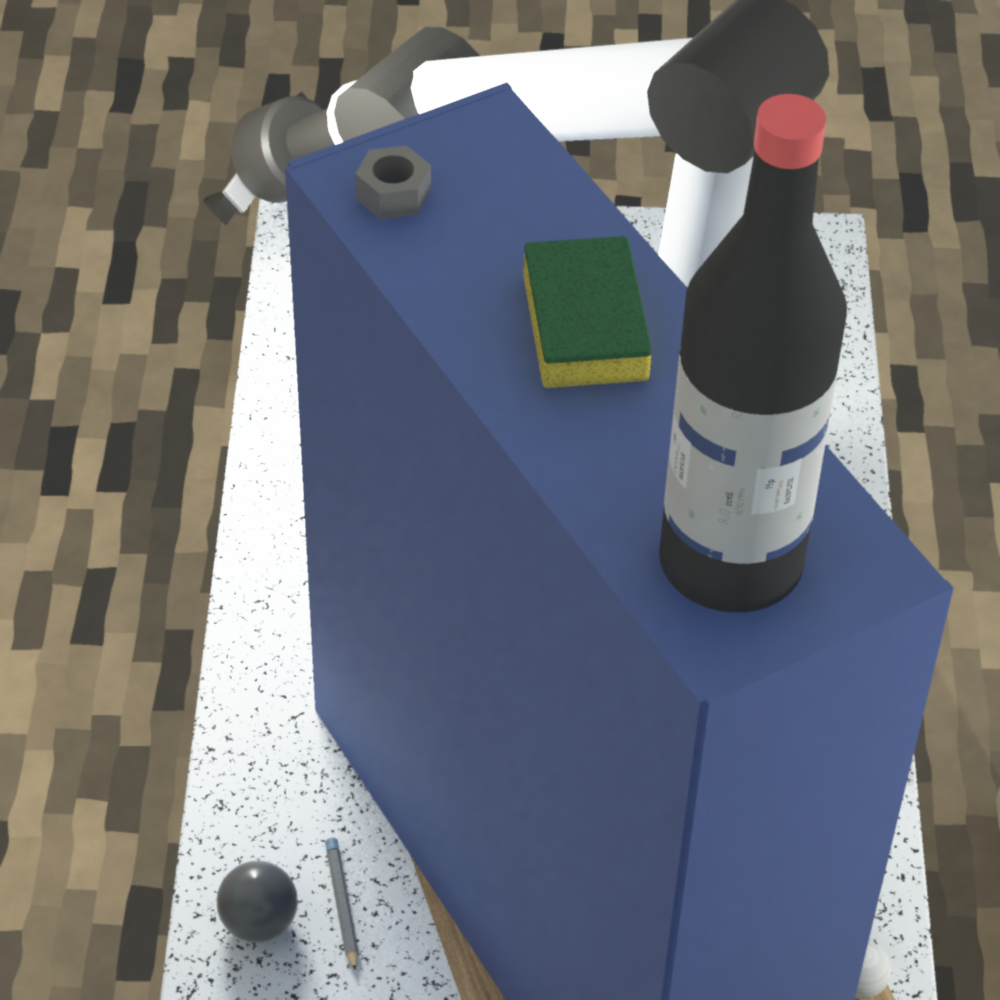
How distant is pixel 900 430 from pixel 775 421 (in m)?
2.218

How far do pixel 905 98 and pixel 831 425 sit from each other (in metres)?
1.784

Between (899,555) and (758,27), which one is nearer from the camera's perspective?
(899,555)

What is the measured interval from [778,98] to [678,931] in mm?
527

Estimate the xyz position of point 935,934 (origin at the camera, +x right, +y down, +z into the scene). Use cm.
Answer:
(48.4, 48.3, 293.3)

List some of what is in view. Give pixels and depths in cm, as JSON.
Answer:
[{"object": "bottle", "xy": [755, 382], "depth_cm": 122.4}, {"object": "ball", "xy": [257, 901], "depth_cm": 181.0}]

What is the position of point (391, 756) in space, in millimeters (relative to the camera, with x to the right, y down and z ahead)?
(-76, 179, 1844)

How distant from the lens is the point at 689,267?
6.238 feet

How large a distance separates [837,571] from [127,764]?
1.813 meters

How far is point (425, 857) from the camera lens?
6.118ft

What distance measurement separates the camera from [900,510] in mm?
3338

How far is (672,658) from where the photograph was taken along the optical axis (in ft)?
4.377

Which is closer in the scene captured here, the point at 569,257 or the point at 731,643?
the point at 731,643

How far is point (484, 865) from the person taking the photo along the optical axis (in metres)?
1.746

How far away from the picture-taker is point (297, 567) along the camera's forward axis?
6.793 feet

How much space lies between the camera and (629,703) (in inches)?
55.19

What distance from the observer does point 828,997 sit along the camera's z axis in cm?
166.0

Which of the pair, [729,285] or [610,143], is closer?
[729,285]
